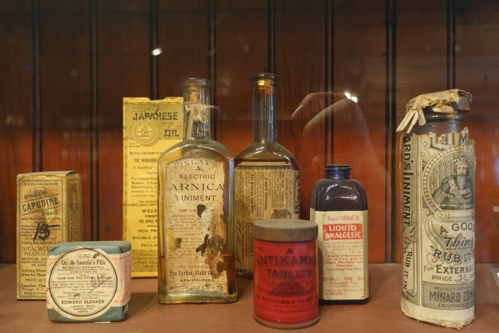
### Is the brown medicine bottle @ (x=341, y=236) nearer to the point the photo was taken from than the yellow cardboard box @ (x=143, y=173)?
yes

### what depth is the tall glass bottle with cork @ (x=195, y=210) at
Depth: 33.5 cm.

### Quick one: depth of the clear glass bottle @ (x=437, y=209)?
That's 30.3 cm.

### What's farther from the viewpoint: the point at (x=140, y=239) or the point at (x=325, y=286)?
That would be the point at (x=140, y=239).

